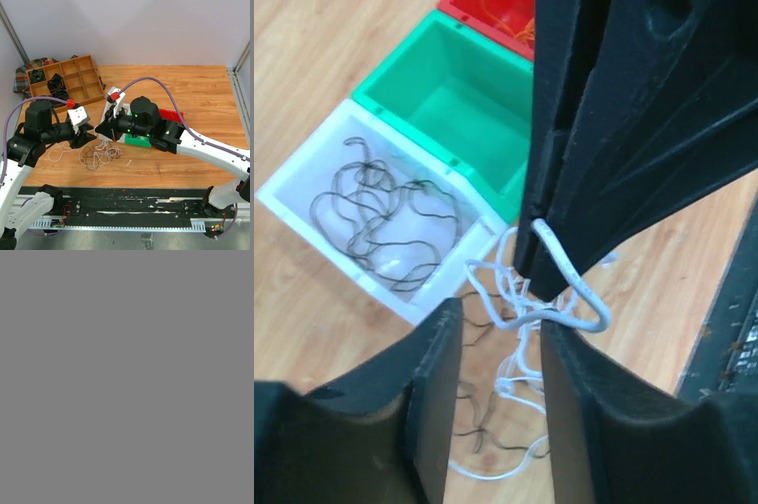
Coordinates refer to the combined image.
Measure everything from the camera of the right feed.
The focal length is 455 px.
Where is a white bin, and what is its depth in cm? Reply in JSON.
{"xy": [284, 198], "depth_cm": 39.9}
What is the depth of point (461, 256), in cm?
39.4
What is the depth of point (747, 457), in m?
0.03
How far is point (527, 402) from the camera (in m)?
0.39
